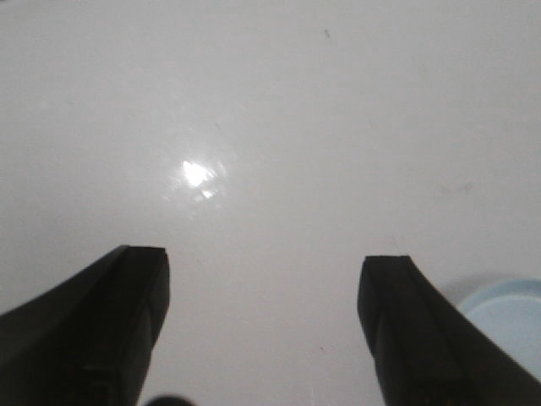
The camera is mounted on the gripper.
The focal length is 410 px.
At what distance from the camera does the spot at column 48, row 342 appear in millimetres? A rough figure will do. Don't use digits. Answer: Seventy-one millimetres
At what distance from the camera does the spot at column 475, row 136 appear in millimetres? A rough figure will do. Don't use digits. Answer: Four hundred twenty-eight millimetres
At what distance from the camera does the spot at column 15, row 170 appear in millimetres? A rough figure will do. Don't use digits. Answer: Four hundred fifty-three millimetres
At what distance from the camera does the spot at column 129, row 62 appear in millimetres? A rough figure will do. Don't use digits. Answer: Four hundred eighty-seven millimetres
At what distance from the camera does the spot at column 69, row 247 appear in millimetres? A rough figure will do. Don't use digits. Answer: Four hundred twenty millimetres
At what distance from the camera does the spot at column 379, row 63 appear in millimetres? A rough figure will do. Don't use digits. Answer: Four hundred sixty-four millimetres
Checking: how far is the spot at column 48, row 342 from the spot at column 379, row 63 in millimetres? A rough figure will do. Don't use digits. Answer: Four hundred fifty-three millimetres
